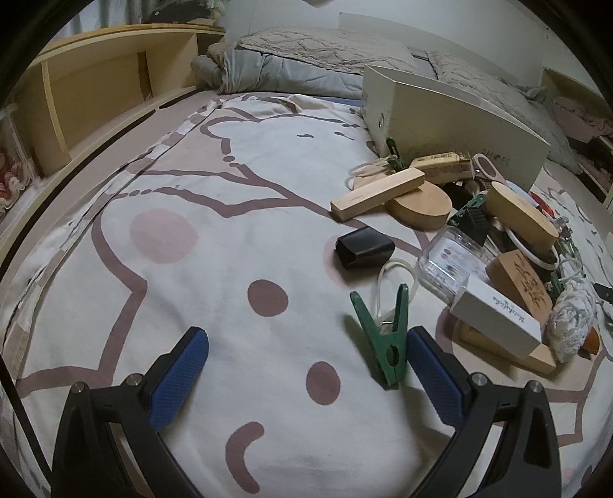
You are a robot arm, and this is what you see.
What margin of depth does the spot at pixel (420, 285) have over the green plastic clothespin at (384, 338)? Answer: 37 mm
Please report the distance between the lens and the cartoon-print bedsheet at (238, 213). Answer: 174 mm
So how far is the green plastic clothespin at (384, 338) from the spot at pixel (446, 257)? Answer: 93 mm
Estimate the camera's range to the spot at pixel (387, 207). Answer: 200 mm
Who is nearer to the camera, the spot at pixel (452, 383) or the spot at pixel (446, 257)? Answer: the spot at pixel (452, 383)
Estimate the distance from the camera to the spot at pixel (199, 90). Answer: 678 mm
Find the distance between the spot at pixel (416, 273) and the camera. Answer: 150 mm
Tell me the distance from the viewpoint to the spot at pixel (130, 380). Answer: 61 mm
